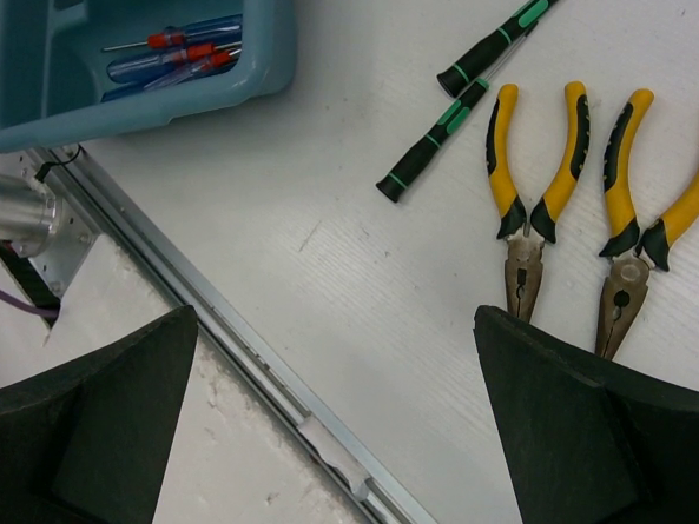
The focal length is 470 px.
Operator: If a waterline drawn on the image rose steadily from its bottom edge, which of the thin black-green screwdriver at (492,46) or the yellow-handled pliers at (526,238) would it reach first?
Robot: the yellow-handled pliers
Operator: Does dragging the yellow-handled pliers at (526,238) leftward take it away from the middle of the image?
Robot: no
Operator: If y increases upward from the bottom of the image, is the y of the thin black-green screwdriver at (492,46) minus the y of the yellow-handled pliers at (526,238) positive or negative?
Robot: positive
